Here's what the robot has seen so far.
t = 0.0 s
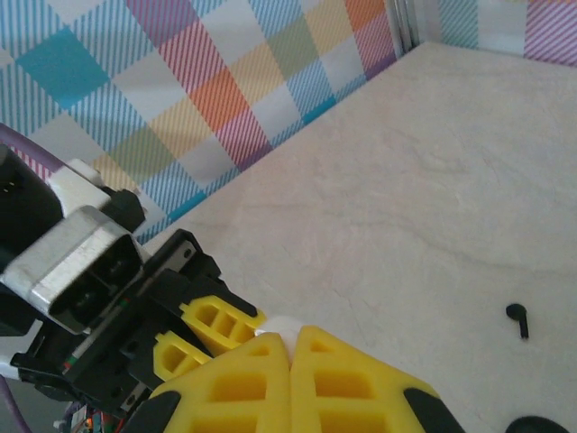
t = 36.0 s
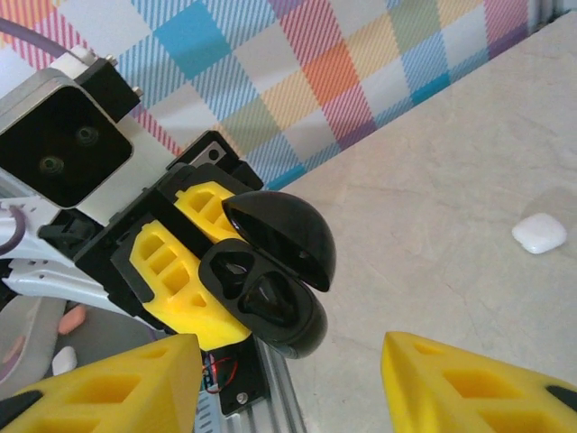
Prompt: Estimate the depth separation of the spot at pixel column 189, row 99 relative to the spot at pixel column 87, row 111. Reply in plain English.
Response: Just about 46.9 cm.

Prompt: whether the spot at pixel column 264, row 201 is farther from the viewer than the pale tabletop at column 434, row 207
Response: No.

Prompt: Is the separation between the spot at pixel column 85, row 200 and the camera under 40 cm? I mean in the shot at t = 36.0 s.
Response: Yes.

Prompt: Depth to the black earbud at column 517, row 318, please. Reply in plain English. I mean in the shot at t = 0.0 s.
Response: The camera is 32.8 cm from the black earbud at column 517, row 318.

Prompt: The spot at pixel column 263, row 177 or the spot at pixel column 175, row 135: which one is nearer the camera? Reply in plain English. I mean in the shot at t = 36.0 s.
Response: The spot at pixel column 175, row 135, by the look of it.

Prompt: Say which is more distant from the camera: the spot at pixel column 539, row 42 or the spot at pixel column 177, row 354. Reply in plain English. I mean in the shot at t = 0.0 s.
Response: Looks like the spot at pixel column 539, row 42.

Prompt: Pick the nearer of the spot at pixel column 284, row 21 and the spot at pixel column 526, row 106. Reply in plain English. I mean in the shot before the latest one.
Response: It looks like the spot at pixel column 526, row 106 is nearer.

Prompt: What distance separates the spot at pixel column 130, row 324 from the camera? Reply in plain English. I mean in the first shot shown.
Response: Maybe 17.7 cm.

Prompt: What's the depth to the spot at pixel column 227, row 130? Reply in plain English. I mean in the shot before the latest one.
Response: Roughly 69.7 cm.

